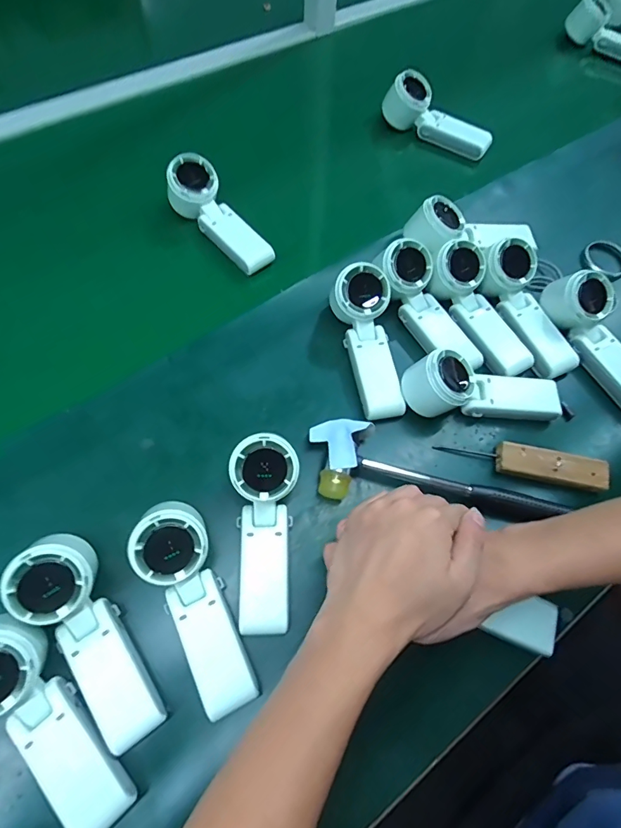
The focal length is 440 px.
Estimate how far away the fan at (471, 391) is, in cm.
44.7
